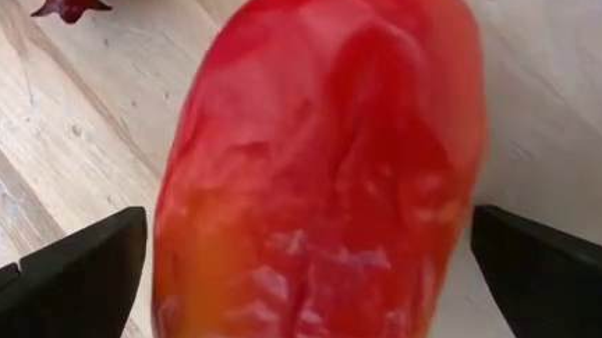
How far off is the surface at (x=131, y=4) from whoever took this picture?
approx. 12.8 centimeters
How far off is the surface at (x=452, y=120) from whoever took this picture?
approx. 7.1 centimeters
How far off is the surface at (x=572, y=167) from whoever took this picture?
approx. 10.4 centimeters
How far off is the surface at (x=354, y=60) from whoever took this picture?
approx. 6.4 centimeters
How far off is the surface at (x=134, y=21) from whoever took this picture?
approx. 12.9 centimeters
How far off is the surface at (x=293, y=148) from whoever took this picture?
approx. 6.7 centimeters
